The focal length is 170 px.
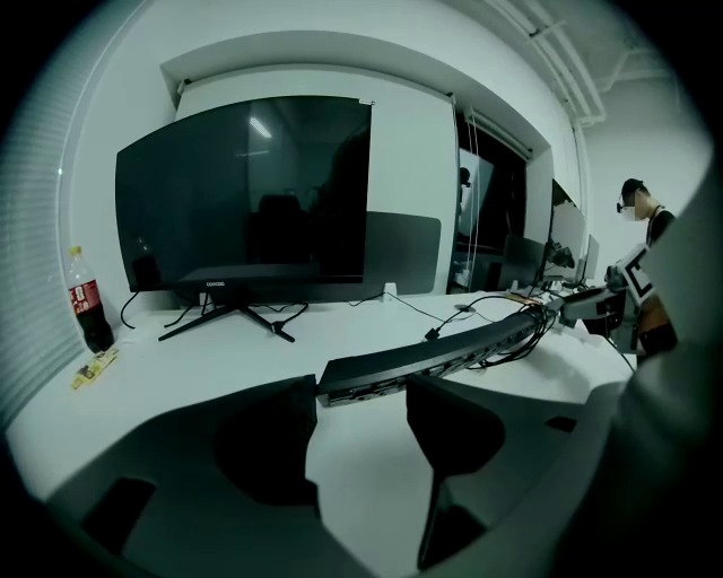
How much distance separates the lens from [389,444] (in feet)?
0.457

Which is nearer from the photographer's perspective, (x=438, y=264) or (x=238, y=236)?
(x=238, y=236)

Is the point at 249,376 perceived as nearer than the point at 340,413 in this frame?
No

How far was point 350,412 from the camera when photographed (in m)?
0.177

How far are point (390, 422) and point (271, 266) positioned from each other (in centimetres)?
32.1

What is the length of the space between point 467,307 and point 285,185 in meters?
0.554

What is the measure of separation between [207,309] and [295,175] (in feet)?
1.347

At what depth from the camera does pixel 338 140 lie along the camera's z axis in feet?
0.806

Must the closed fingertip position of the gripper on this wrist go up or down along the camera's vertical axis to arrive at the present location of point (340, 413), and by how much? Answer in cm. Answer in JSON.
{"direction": "down", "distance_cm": 9.2}

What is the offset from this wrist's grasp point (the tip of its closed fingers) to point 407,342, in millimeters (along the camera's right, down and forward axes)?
(82, 48, 206)

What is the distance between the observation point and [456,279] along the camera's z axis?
0.944m

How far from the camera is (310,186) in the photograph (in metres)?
0.270

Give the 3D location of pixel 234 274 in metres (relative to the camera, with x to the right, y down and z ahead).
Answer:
(-0.255, -0.031, 0.300)

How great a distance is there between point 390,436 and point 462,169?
45.78 inches

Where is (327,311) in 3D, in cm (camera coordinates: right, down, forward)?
(-8.8, 5.5, 44.3)

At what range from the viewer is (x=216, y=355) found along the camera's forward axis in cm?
24.4

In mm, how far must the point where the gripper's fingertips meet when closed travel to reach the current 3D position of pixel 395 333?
249

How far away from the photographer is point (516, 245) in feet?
1.865

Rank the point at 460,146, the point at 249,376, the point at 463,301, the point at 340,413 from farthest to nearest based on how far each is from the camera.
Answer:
the point at 460,146 → the point at 463,301 → the point at 249,376 → the point at 340,413

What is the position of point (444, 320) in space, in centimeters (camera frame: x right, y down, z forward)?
(21.3, 7.5, 40.3)

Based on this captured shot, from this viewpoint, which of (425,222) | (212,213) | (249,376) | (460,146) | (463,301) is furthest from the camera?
(460,146)

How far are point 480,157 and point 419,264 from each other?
0.974 meters

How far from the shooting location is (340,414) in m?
0.173

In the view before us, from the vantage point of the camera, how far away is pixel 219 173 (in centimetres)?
22.4

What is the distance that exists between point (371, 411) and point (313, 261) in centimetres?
26.9

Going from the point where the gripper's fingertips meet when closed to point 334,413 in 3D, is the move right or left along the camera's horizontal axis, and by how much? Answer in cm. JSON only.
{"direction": "left", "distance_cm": 3.8}

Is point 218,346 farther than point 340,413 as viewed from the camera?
Yes
